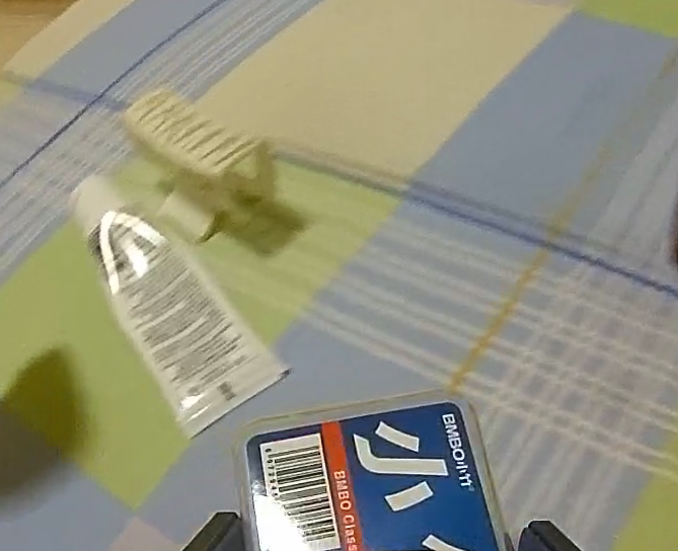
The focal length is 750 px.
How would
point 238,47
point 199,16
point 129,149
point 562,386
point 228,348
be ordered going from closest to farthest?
point 562,386, point 228,348, point 129,149, point 238,47, point 199,16

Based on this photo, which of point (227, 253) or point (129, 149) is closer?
point (227, 253)

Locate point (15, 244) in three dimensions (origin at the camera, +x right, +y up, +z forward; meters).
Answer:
(-0.166, 0.019, 0.366)

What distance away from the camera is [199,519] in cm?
24.6

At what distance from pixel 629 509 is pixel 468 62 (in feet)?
0.841

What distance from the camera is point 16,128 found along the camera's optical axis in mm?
444

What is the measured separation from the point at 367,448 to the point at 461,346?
0.451ft

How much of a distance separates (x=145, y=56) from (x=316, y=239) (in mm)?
220

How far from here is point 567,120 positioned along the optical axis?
0.347 m

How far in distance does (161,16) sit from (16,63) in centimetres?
11.4

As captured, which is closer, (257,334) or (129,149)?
(257,334)

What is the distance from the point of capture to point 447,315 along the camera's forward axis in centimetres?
28.5

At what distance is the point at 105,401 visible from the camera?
0.945ft

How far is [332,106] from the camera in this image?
38.6 centimetres

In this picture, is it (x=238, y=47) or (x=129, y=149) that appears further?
(x=238, y=47)

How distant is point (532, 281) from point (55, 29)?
1.380 ft

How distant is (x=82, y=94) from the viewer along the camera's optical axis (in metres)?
0.451

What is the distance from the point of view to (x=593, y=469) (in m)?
0.231

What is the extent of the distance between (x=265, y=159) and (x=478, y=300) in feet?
0.350

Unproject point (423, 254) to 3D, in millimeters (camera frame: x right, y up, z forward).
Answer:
(34, 9, 308)

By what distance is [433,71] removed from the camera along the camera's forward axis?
391 millimetres

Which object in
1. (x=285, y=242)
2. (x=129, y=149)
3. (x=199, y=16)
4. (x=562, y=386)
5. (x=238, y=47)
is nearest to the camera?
(x=562, y=386)

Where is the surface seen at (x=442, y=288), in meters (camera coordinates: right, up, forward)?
(0.040, -0.005, 0.295)
